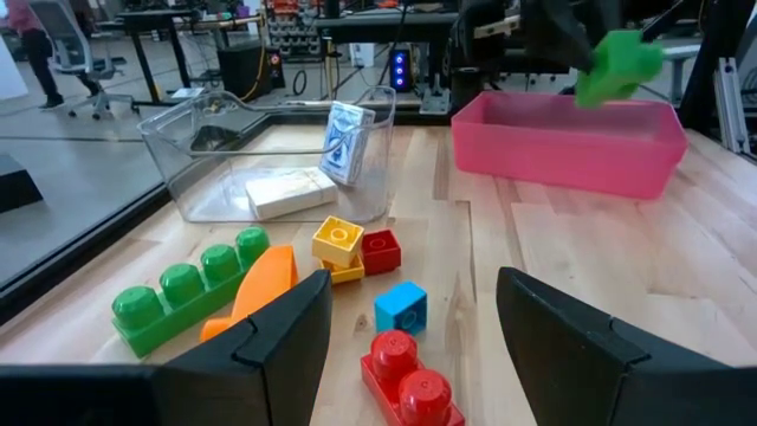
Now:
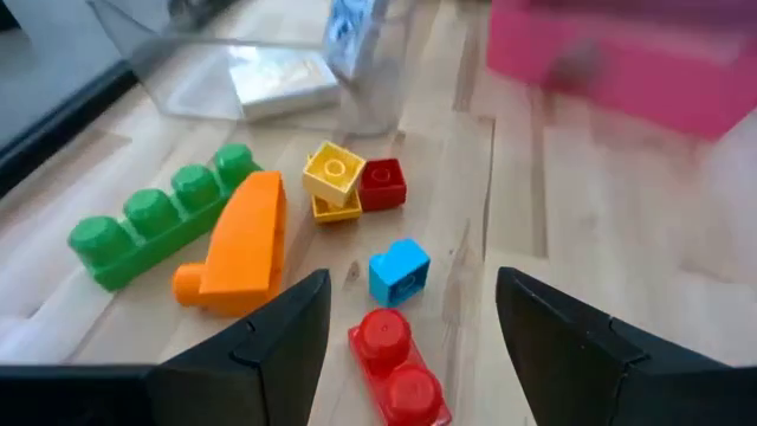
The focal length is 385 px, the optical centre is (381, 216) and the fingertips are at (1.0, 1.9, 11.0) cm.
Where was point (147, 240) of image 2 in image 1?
[175, 309]
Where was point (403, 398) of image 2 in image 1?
[415, 393]
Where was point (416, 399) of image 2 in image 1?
[427, 391]
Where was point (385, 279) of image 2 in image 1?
[388, 311]
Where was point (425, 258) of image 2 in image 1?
[422, 293]
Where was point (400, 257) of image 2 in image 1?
[401, 294]
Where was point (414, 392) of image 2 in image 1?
[424, 387]
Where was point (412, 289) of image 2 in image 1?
[414, 327]
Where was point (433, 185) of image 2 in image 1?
[423, 252]
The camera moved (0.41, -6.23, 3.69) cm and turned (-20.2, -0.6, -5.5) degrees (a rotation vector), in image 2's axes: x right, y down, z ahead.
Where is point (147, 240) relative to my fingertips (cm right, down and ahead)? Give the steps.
In image 1: (175, 309)
Lens distortion: small
Without the rotation = (175, 309) rotated by (20.2, 0.6, 5.5) degrees = (181, 152)
Disparity in y = 152 - 240 = -88 px
Pixels from centre = 152 - 216 = -64 px
Depth = (focal length × move down - pixels from centre × move ahead) / disparity = (385 × (-6.23) - (-64) × 3.69) / (-88) = (-2398.55 - (-236.16)) / (-88) = -2162.39 / (-88) = 24.6 cm
Right of the camera ≈ -15.2 cm
Down from the camera ≈ 1.5 cm
From the fingertips = (right, down, depth) - fingertips = (-15.2, 1.5, 24.6) - (1.0, 1.9, 11.0) = (-16.2, -0.4, 13.6) cm
Would the fingertips close on that exact spot? no
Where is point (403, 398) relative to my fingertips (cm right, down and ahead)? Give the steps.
In image 1: (415, 393)
Lens distortion: small
Without the rotation = (415, 393) rotated by (20.2, 0.6, 5.5) degrees = (406, 249)
Disparity in y = 249 - 398 = -149 px
Pixels from centre = 249 - 216 = 33 px
Depth = (focal length × move down - pixels from centre × move ahead) / disparity = (385 × (-6.23) - 33 × 3.69) / (-149) = (-2398.55 - 121.77) / (-149) = -2520.32 / (-149) = 16.9 cm
Right of the camera = (x - centre x) × depth / focal length = (403 - 381) × 16.9 / 385 = 1.0 cm
Down from the camera = (y - centre y) × depth / focal length = (398 - 216) × 16.9 / 385 = 8.0 cm
From the fingertips = (right, down, depth) - fingertips = (1.0, 8.0, 16.9) - (1.0, 1.9, 11.0) = (0.0, 6.1, 5.9) cm
Would the fingertips close on that exact spot? no
